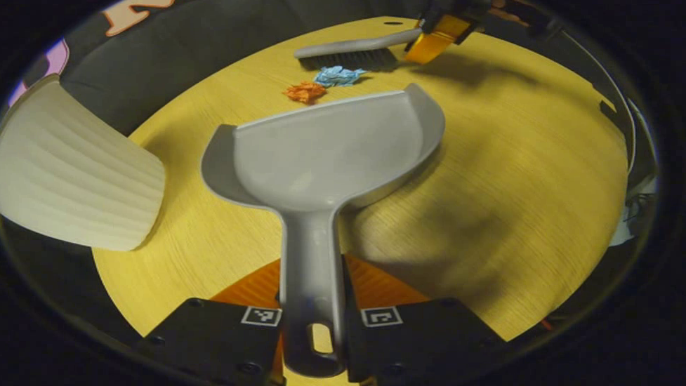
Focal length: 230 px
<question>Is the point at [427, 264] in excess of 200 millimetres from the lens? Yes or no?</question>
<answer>No.</answer>
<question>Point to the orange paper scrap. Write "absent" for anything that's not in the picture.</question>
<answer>[304, 92]</answer>
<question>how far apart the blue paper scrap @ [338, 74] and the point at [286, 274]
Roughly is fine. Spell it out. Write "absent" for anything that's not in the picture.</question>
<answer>Three hundred seven millimetres.</answer>
